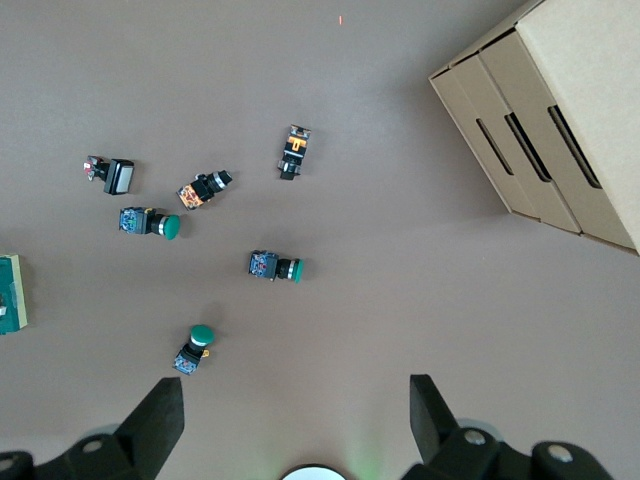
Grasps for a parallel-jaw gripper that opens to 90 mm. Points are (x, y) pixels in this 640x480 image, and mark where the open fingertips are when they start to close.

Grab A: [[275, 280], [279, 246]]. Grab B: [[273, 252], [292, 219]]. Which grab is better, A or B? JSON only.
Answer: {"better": "A", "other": "finger_hits_object"}

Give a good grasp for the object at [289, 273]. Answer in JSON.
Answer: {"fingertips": [[272, 284], [285, 246]]}

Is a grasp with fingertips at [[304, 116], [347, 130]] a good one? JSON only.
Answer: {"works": false, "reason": "misses"}

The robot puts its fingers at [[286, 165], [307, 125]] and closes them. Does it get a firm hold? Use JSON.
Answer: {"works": false, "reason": "finger_hits_object"}

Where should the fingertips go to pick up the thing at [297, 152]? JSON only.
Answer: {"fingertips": [[278, 149], [310, 159]]}

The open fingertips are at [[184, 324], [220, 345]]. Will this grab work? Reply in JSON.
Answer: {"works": true}

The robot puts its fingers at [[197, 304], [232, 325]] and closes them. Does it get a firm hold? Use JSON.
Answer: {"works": false, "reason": "misses"}

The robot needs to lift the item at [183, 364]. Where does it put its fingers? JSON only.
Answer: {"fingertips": [[171, 344], [218, 355]]}

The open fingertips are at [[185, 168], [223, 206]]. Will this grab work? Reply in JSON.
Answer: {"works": true}

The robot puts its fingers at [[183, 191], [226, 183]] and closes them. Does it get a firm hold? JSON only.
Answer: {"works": false, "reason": "too_narrow"}

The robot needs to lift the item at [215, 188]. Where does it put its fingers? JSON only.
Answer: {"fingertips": [[194, 169], [218, 201]]}

